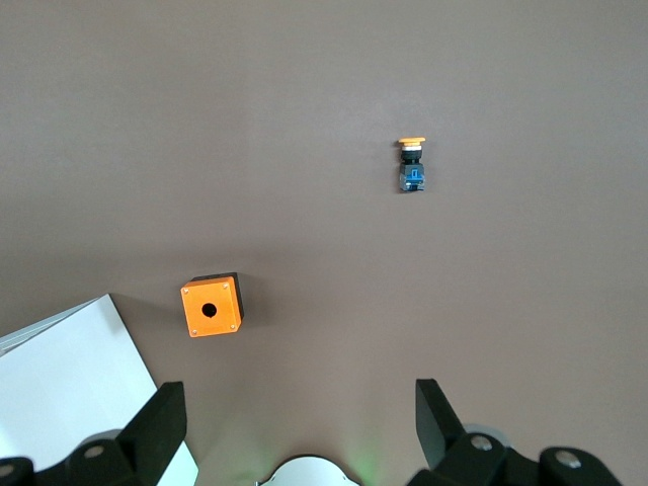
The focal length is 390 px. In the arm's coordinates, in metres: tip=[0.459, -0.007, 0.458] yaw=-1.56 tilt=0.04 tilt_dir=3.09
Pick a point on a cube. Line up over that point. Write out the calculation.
Cube: at (213, 308)
Going straight down, the gripper lands at: (317, 235)
Offset right in the image ≈ -0.156 m
Offset up in the image ≈ -0.099 m
Image right, in the arm's axes = (cos(yaw), sin(yaw)) = (cos(-1.56), sin(-1.56)) = (0.011, -1.000)
Image up, in the arm's axes = (-sin(yaw), cos(yaw)) = (1.000, 0.011)
Move = offset right · image right + offset up · image up = -0.156 · (0.011, -1.000) + (-0.099) · (1.000, 0.011) = (-0.101, 0.155) m
New position = tip + move = (0.459, -0.007) + (-0.101, 0.155) = (0.358, 0.148) m
Distance to move = √((-0.101)² + 0.155²) = 0.185 m
Lined up to begin with (within 0.02 m)? 0.185 ≥ 0.02, so no
